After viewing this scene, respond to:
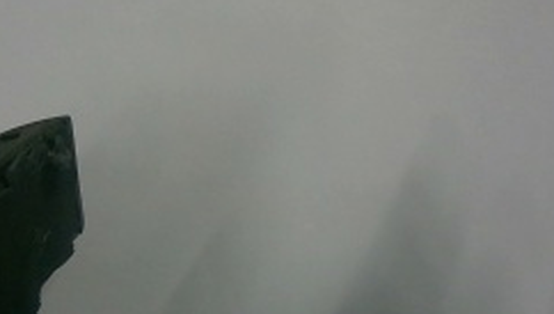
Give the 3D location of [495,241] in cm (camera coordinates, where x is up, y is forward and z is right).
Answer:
(-2.4, 14.5, 6.3)

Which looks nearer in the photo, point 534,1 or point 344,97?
point 344,97

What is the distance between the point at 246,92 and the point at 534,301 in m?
0.103

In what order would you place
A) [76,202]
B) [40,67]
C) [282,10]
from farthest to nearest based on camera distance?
[282,10], [40,67], [76,202]

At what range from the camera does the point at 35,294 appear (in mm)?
80

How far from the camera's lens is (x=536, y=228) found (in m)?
0.148

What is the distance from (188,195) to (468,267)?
81 millimetres

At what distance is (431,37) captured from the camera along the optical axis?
17.9 centimetres

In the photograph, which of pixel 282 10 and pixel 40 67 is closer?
pixel 40 67

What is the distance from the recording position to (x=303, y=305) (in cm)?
13.2

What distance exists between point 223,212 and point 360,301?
4.4 centimetres

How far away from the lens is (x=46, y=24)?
0.167 meters

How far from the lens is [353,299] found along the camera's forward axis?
134 millimetres

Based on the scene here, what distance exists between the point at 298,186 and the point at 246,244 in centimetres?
2.3

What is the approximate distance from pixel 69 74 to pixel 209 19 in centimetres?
5.1

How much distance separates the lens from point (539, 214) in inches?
5.92

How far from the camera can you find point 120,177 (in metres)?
0.144

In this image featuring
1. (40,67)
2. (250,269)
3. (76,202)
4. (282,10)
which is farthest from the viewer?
(282,10)

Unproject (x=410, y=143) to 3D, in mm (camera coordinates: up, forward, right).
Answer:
(5, 158, 43)

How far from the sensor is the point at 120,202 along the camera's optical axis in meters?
0.141

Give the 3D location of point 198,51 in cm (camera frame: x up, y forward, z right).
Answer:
(3.6, 16.7, -2.7)

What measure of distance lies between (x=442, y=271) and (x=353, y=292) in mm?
26
